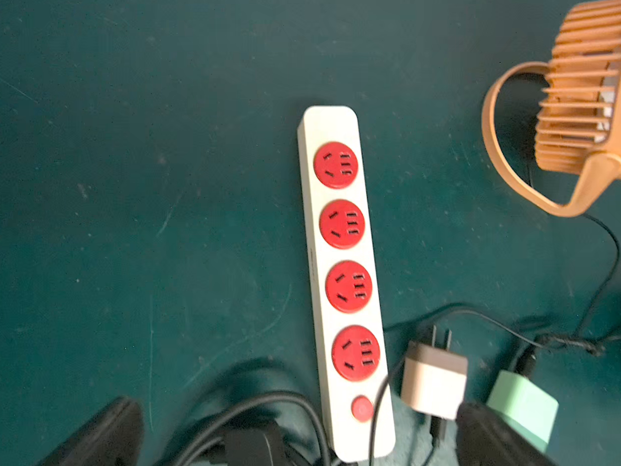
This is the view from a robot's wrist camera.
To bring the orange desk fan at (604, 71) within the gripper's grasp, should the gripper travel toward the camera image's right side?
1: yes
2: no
1
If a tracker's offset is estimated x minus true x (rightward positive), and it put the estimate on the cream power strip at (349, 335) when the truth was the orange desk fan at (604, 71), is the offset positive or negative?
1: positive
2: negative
2
